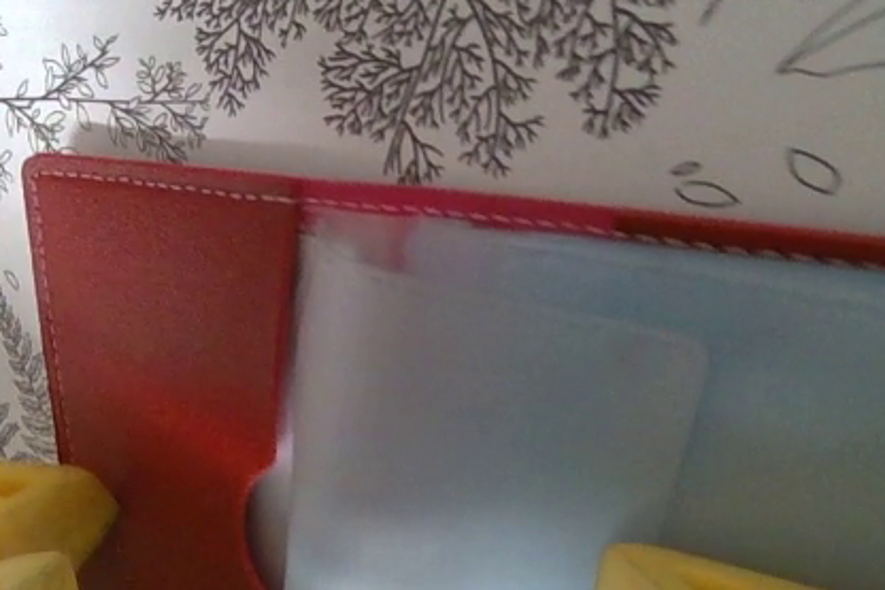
Compared with the wallet at pixel x=375, y=414, the red leather at pixel x=167, y=265 sits to the left in the photo.
the on-screen vertical direction for getting the red leather at pixel x=167, y=265 to the wallet at pixel x=375, y=414 is down
